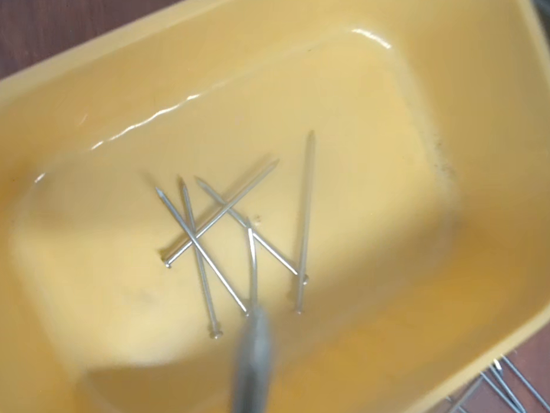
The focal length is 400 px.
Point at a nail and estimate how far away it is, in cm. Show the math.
Pixel: (172, 256)
Endpoints: (164, 263), (274, 160)
Size in pixels = sqrt((274 - 164)**2 + (263 - 160)**2) = 151 px
Actual size ~ 7.5 cm
Depth = focal length * actual size / size in pixels = 400 * 7.5 / 151 = 19.9 cm
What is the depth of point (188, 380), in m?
0.20
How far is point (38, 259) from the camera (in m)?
0.19
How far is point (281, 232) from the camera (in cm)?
21.0
